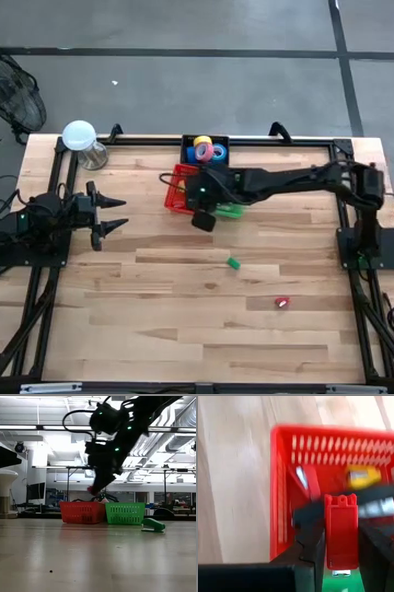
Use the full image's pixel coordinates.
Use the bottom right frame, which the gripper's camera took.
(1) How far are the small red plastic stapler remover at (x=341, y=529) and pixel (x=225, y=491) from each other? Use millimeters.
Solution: 146 millimeters
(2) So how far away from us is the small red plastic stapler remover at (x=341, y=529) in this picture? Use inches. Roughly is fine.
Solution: 3 inches
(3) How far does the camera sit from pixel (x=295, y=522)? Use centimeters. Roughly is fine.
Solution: 16 centimeters
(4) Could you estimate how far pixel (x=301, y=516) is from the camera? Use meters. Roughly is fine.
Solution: 0.16 meters
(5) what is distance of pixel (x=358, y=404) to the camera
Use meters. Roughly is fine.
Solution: 0.24 meters
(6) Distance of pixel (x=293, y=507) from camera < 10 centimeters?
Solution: nope
